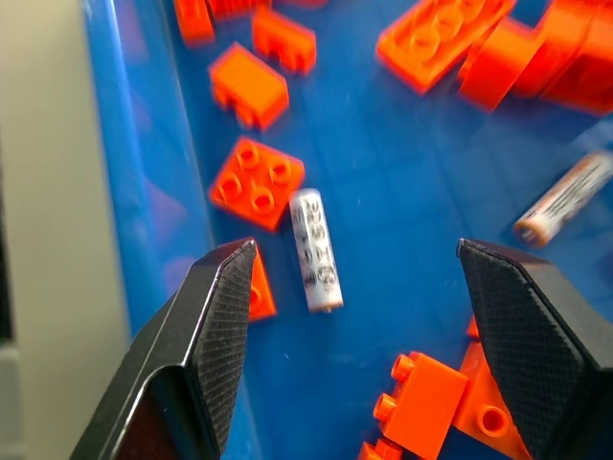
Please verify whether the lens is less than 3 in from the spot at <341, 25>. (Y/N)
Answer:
N
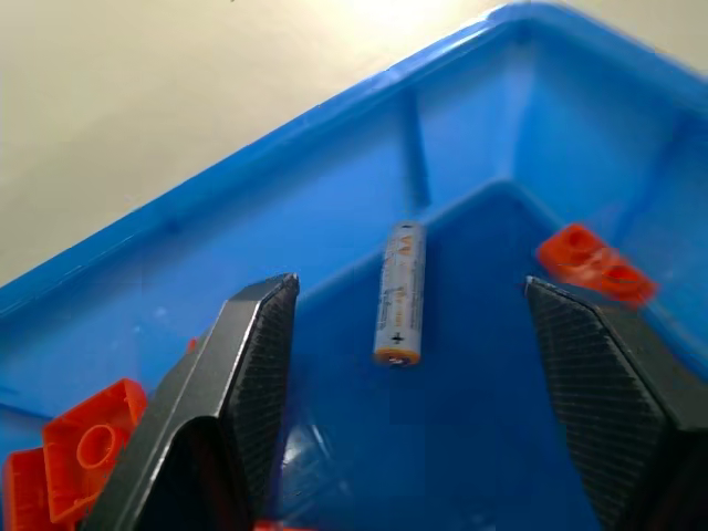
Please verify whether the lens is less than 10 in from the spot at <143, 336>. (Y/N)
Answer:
Y
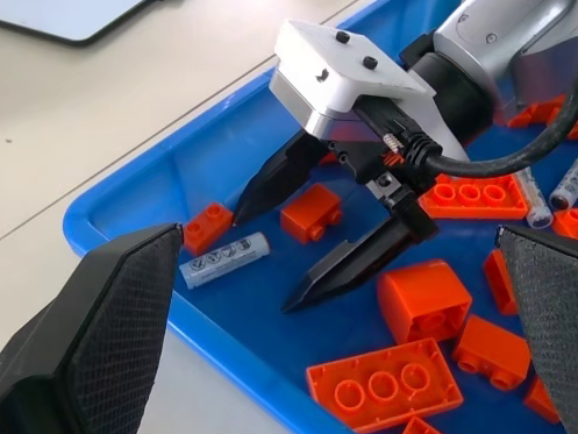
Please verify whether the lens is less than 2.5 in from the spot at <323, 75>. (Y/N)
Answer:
N
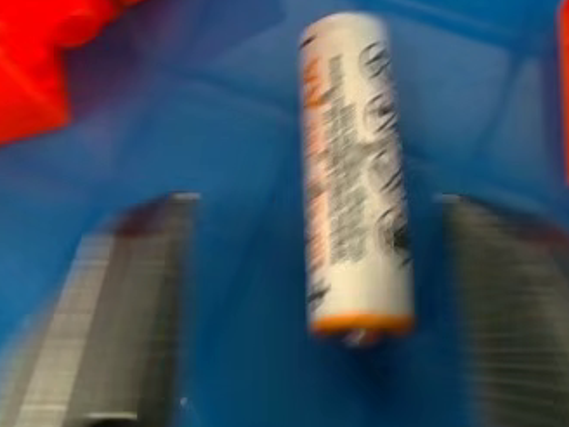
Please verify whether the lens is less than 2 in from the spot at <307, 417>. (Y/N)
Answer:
N
